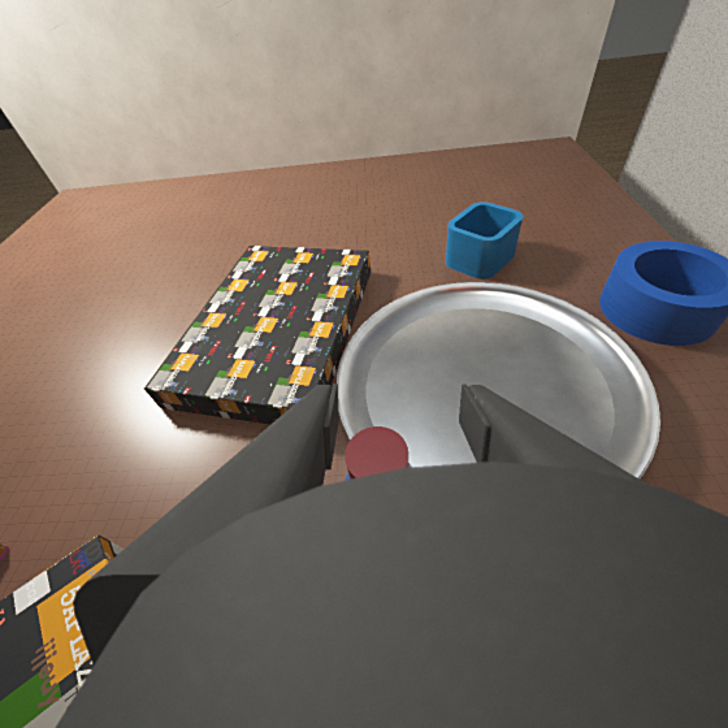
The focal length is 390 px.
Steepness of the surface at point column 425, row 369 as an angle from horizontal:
0 deg
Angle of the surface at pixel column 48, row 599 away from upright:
90 deg
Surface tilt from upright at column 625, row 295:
0 deg
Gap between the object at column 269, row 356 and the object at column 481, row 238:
9.7 centimetres
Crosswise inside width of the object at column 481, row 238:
5.4 centimetres
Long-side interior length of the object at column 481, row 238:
6.5 centimetres
